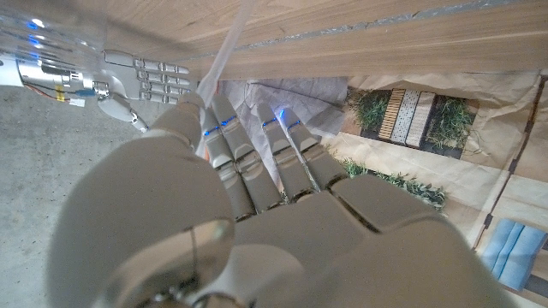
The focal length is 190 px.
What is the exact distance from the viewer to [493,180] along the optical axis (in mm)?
381

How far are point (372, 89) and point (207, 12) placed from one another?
0.432 m

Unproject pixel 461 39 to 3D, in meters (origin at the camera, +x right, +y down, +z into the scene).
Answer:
(0.294, -0.167, 0.293)

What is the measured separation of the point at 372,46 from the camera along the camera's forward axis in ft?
1.170

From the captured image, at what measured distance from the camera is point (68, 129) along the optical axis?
2.278 ft

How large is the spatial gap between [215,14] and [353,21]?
0.222 m

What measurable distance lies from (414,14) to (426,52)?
13.4 centimetres

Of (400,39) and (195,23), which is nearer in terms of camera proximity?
(400,39)

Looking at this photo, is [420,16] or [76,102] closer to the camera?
[420,16]

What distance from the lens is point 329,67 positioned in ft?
1.646

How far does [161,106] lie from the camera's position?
0.922 m

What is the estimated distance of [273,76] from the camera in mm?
669

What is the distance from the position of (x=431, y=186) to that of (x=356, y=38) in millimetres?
358

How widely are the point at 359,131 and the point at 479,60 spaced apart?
0.797 ft

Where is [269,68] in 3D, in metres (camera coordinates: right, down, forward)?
(-0.001, -0.253, 0.584)

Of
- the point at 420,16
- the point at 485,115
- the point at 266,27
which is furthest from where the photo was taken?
the point at 485,115

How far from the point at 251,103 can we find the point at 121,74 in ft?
1.511

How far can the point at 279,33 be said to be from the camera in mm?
356

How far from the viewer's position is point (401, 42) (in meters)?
0.326

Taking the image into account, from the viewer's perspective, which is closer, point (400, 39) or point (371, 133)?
point (400, 39)

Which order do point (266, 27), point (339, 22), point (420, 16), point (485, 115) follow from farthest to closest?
point (485, 115) → point (266, 27) → point (339, 22) → point (420, 16)

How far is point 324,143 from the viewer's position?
0.587m

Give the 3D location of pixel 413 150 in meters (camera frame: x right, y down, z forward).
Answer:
(0.346, -0.018, 0.462)
